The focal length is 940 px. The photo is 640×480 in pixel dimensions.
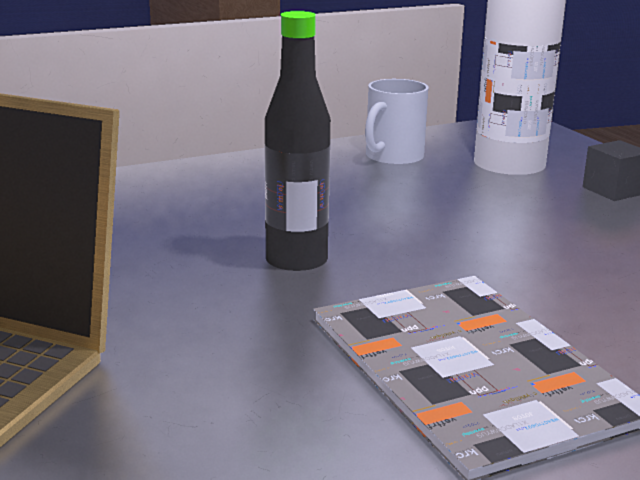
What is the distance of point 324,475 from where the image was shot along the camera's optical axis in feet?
1.988

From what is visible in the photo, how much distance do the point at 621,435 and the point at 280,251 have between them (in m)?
0.356

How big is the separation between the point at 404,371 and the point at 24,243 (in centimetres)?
30.7

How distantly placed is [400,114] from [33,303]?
0.553 meters

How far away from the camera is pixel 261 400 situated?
683 millimetres

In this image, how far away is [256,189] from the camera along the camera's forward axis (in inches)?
42.32

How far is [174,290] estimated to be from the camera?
841 mm

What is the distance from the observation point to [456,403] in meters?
0.665

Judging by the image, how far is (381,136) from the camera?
115.6 centimetres

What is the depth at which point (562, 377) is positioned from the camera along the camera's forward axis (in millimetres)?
698

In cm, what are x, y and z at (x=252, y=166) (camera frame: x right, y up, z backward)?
(-8.2, 8.9, -114.6)

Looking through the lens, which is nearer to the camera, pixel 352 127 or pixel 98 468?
pixel 98 468

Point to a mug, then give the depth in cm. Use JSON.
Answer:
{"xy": [396, 120], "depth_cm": 114.2}

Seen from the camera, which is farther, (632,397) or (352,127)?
(352,127)

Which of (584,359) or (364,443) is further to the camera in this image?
(584,359)

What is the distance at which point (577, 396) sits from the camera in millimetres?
675

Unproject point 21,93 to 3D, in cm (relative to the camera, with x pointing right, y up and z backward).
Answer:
(-39.8, 19.6, -126.1)

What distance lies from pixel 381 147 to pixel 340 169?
2.29 inches
